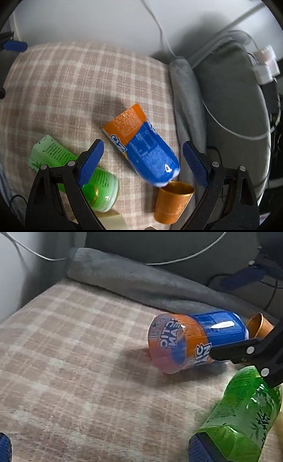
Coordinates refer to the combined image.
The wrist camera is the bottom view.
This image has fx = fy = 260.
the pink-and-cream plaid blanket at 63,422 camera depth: 7.9 inches
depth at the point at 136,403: 9.6 inches
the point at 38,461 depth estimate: 6.6 inches
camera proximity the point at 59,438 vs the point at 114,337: the point at 59,438
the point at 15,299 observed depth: 14.3 inches
